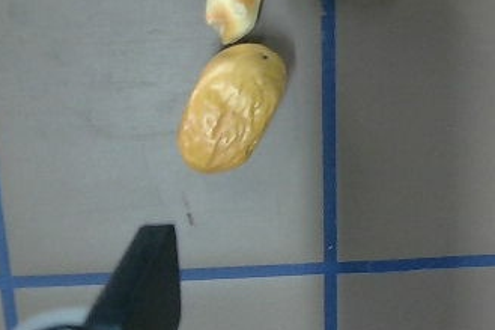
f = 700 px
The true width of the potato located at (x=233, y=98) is 0.049 m.
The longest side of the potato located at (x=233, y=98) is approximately 0.090 m.
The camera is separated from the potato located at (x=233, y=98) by 0.426 m.
